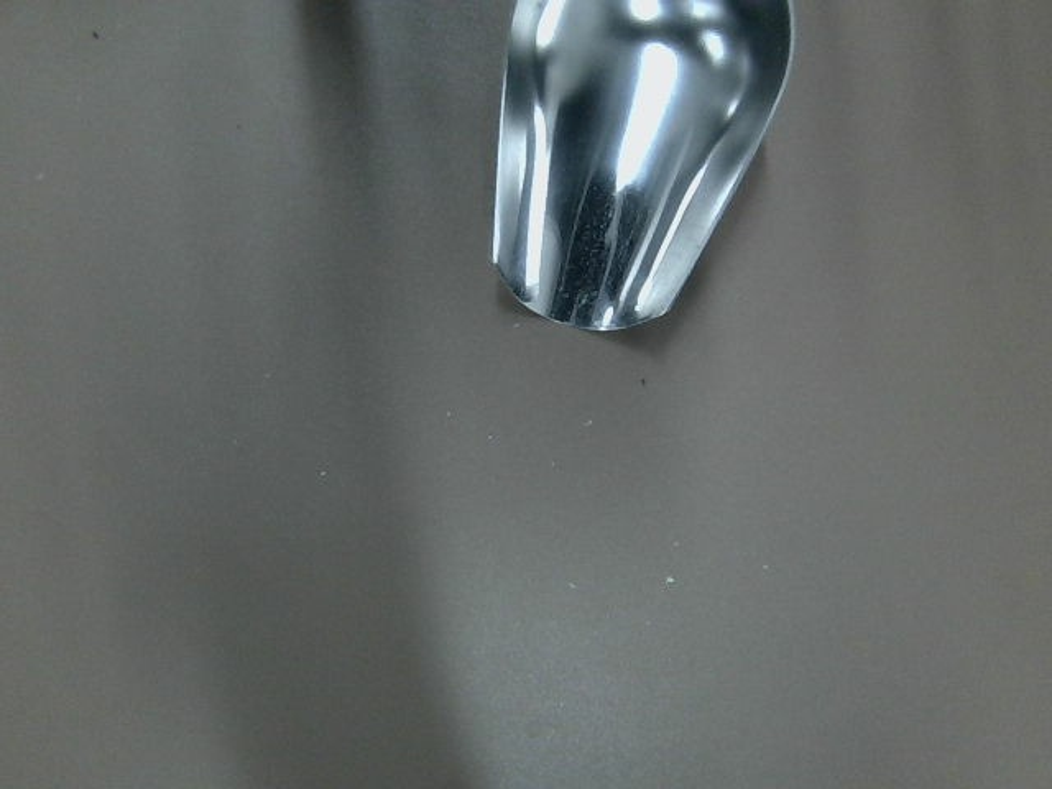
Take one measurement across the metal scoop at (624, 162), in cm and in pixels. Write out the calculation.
Physical span: about 9.3 cm
Edge pixels: (497, 157), (748, 168)
Span in pixels = sqrt((748 - 497)^2 + (168 - 157)^2) = 251 px
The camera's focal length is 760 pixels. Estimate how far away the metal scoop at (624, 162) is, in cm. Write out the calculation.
Distance = focal length * physical span / span in pixels = 760 * 9.3 / 251 = 28.2 cm
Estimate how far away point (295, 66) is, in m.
0.29
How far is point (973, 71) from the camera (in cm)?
30.1
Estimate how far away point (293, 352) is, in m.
0.30
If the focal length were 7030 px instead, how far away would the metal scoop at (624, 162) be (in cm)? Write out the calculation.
Distance = focal length * physical span / span in pixels = 7030 * 9.3 / 251 = 260.5 cm
